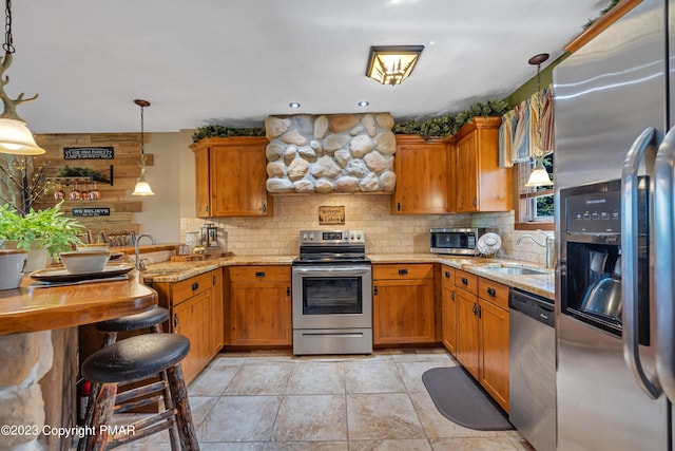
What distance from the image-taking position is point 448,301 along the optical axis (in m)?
2.87

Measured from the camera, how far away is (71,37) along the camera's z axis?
2.00 m

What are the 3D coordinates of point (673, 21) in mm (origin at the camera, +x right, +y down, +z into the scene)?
(826, -500, 754)

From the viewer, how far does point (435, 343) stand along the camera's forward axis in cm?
314

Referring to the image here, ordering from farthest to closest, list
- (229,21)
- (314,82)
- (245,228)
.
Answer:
(245,228), (314,82), (229,21)

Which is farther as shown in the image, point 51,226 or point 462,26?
point 462,26

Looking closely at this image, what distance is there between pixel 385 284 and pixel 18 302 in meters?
2.62

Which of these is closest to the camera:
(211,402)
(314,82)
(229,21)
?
(229,21)

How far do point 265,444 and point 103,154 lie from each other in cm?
402

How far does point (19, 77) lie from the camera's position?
2.49 metres

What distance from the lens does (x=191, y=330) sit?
8.05ft

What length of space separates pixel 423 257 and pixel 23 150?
3.16 m

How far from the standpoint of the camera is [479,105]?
9.98ft

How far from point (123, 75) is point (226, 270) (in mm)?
1887

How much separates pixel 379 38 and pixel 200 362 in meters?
2.85

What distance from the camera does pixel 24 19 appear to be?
182 centimetres

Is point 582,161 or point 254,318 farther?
point 254,318

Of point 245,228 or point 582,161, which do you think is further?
point 245,228

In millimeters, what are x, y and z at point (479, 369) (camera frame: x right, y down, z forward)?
(1053, 1065, 2277)

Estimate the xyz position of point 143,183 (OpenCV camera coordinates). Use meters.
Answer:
(-2.00, -0.44, 3.17)

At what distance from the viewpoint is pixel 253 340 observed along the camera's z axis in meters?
3.09

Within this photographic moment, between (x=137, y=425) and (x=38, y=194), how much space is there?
4.22 metres

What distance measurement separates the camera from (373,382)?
246cm
